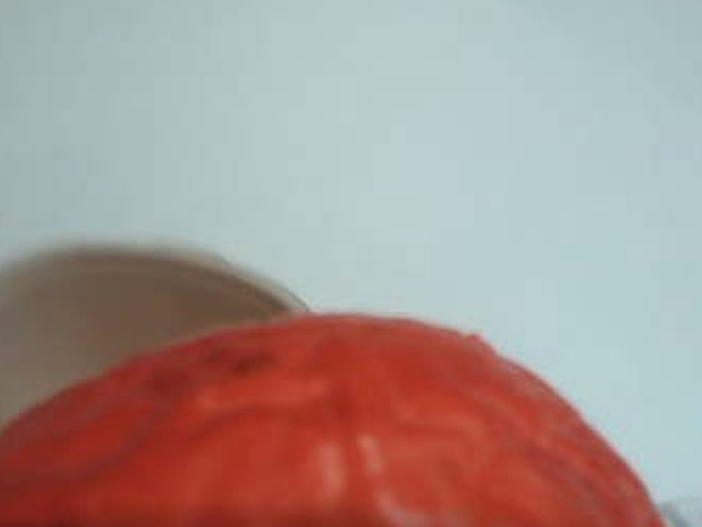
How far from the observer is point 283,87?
1.301 ft

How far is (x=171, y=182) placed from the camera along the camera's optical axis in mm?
366

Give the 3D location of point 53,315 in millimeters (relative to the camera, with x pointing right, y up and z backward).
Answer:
(-89, -15, -295)

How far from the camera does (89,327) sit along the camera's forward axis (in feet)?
0.984

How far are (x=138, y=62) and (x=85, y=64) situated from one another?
0.073ft

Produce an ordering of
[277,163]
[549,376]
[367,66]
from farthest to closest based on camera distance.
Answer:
[367,66], [277,163], [549,376]

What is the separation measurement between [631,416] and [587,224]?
0.077 meters

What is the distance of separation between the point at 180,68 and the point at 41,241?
0.330ft

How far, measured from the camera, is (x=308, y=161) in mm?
370

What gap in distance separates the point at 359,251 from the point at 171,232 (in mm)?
69

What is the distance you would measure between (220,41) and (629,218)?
0.193m

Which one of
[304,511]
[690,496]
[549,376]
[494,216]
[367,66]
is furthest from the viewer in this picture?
[367,66]

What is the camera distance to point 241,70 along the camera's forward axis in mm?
404

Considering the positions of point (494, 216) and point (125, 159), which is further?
point (125, 159)

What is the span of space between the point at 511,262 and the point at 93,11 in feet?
0.756

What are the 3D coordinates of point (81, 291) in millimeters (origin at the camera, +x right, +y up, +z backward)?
(-80, -8, -293)

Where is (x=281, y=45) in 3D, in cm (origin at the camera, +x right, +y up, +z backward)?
(-3.0, 9.5, -41.3)

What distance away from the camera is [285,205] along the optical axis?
357 mm

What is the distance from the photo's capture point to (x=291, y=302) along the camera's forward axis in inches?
10.64

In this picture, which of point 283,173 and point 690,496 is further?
point 283,173

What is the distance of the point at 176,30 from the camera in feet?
1.388

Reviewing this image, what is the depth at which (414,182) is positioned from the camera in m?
0.360
